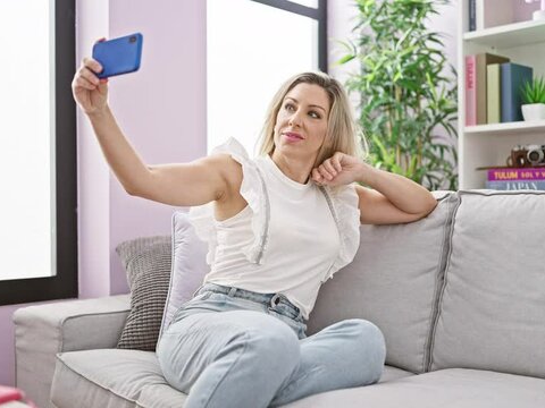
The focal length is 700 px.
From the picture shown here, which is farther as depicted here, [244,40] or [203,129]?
[244,40]

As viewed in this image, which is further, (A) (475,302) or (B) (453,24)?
(B) (453,24)

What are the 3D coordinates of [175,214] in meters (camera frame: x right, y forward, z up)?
(-0.29, 2.09, -0.03)

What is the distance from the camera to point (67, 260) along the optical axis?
257 centimetres

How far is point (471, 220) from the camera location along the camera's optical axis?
1759mm

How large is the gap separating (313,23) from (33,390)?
251cm

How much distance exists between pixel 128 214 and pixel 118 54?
1427mm

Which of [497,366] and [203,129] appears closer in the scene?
[497,366]

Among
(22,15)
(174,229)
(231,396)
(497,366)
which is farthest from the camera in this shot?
(22,15)

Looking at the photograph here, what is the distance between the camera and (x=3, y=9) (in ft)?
7.98

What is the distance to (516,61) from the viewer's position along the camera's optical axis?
122 inches

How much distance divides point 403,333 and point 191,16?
1.62 metres

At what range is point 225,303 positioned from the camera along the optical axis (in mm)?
1628

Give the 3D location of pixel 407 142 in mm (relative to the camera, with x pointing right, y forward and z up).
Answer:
(618, 3235, 284)

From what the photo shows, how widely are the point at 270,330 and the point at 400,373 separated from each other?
522 mm

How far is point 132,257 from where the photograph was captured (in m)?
2.18

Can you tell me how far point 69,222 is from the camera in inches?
101

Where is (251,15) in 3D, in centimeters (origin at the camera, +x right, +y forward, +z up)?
(-10, 349, 94)

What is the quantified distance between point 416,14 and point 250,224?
200 centimetres

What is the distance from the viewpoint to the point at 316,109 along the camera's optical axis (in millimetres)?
1822

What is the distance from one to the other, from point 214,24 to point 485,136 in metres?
1.34

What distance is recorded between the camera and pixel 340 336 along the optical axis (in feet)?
5.04

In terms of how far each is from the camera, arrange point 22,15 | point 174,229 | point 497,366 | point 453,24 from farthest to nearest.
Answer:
point 453,24 > point 22,15 > point 174,229 > point 497,366
